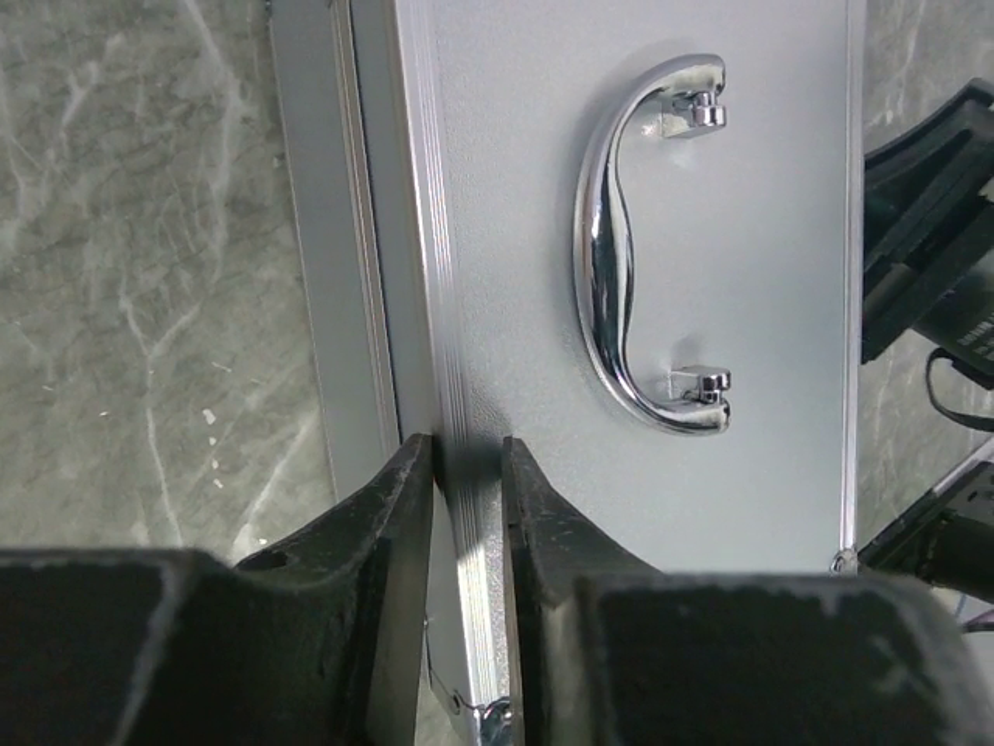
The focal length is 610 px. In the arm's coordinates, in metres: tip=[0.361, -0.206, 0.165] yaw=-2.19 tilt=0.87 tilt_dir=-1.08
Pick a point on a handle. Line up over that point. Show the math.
Handle: at (688, 84)
Where the gripper would land: (499, 453)
Gap right in the picture ≈ 0.047 m
Gap up in the picture ≈ 0.091 m
Picture right, in the arm's axes = (cos(yaw), sin(yaw)) = (cos(-2.19), sin(-2.19)) = (-0.580, -0.814)
Picture up, in the arm's axes = (-sin(yaw), cos(yaw)) = (0.814, -0.580)
Move = gap right * picture right + gap up * picture up = 0.047 * (-0.580, -0.814) + 0.091 * (0.814, -0.580) = (0.047, -0.091) m
Target = tip + move = (0.361, -0.206) + (0.047, -0.091) = (0.408, -0.297) m
Length of the move = sqrt(0.047^2 + (-0.091)^2) = 0.102 m
Lined up before the move (within 0.02 m)? 0.102 >= 0.02, so no
